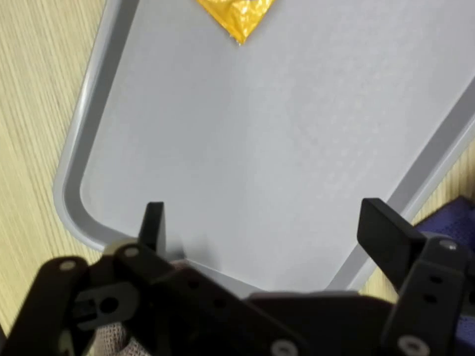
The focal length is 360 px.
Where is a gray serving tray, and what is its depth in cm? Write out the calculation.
Location: (220, 149)
Opposite edges: (64, 147), (464, 147)
Span in pixels = 464 - 64 = 400 px
Actual span: about 33.2 cm
Depth = focal length * actual span / span in pixels = 360 * 33.2 / 400 = 29.9 cm
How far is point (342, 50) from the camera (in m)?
0.285
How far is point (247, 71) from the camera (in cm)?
29.7
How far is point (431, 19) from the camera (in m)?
0.272
